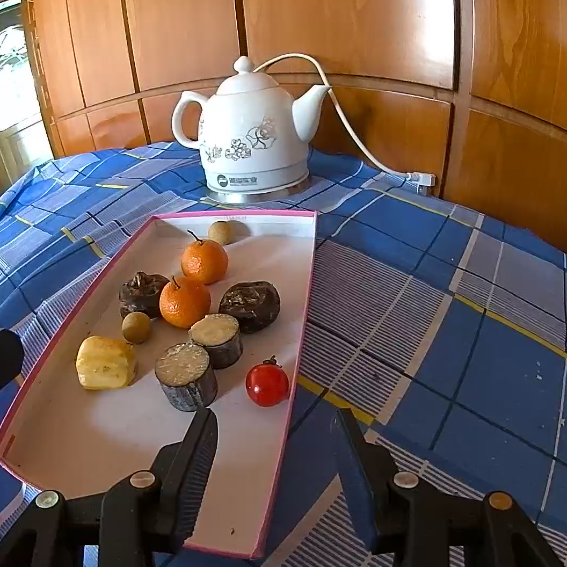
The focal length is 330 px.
(1) From the camera's view, the cherry tomato at x=267, y=383 is not on which side of the yellow fruit at x=106, y=364: right or left? Answer in JSON.
Solution: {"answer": "left"}
(2) Which side of centre, right or left, is the only one the part of the shallow pink-rimmed cardboard tray at x=66, y=439 is present in? Answer in JSON.
Solution: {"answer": "left"}
(3) Sliding the cherry tomato at x=267, y=383 straight sideways in the image until it meets the yellow fruit at x=106, y=364, which direction would it travel: left or right? Answer in JSON.
Solution: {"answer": "left"}
